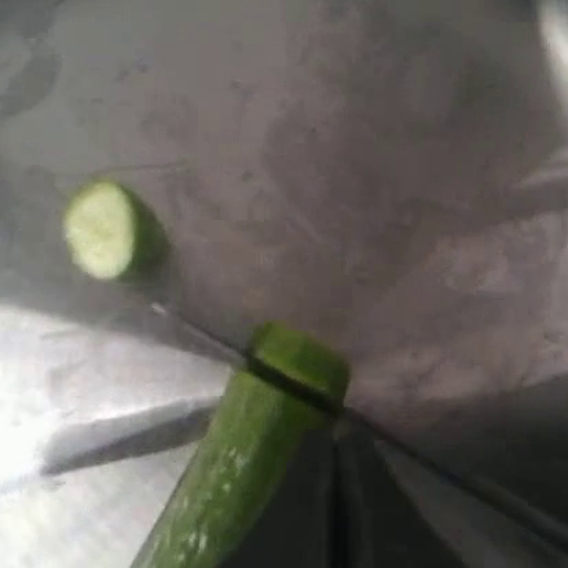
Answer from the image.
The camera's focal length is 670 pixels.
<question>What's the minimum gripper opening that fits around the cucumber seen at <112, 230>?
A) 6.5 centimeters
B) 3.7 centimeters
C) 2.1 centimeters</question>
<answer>C</answer>
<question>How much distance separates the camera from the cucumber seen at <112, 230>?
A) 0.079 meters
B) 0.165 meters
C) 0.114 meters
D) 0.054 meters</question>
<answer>B</answer>
